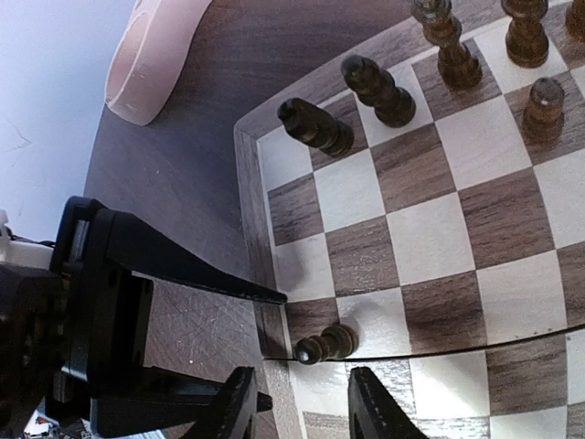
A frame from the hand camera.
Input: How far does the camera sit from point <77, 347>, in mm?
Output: 91 millimeters.
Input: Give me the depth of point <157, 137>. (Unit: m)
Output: 0.318 meters.
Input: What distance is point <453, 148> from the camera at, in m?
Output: 0.106 meters.
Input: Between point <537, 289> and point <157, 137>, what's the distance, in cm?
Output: 35.5 centimeters.
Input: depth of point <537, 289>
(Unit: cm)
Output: 8.2 centimeters.
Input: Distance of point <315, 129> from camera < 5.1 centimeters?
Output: No.
